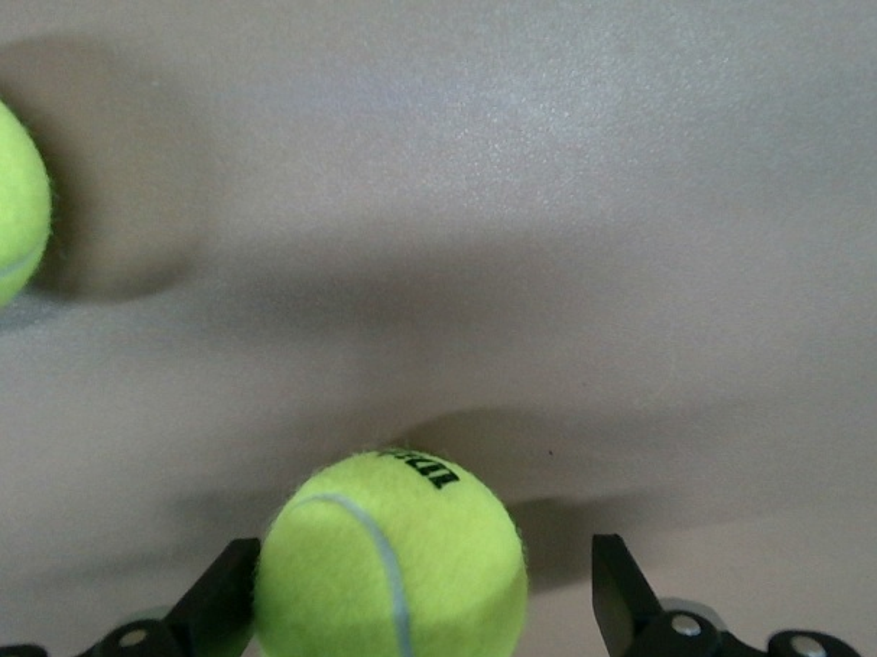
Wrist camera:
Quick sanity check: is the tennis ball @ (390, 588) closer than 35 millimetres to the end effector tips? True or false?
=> false
